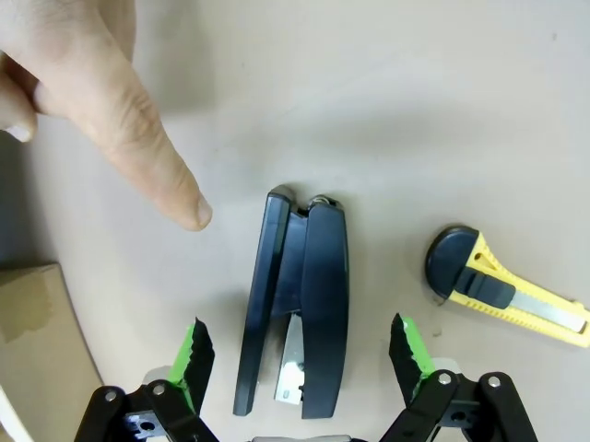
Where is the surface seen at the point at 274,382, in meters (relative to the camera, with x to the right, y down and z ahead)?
(-0.012, 0.093, 0.188)

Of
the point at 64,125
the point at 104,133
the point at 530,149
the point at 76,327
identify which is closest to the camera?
the point at 104,133

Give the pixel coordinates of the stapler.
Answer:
[299,305]

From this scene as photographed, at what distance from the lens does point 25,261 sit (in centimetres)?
20.2

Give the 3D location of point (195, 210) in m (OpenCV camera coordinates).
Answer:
(-0.038, -0.007, 0.124)

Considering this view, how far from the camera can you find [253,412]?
0.196 meters

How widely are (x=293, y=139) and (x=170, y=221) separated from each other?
80mm

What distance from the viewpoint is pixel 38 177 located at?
18.5 cm

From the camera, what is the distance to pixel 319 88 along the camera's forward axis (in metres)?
0.151

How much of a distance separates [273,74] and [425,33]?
0.080 meters

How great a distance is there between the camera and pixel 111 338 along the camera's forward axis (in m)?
0.201

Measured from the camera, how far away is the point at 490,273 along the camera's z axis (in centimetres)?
15.1

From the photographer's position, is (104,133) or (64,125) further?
(64,125)

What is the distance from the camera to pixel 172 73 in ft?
0.521

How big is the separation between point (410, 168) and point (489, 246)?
60mm

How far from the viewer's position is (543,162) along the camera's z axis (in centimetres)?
14.1

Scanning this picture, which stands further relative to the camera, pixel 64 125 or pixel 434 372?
pixel 64 125

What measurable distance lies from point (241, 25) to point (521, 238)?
185mm
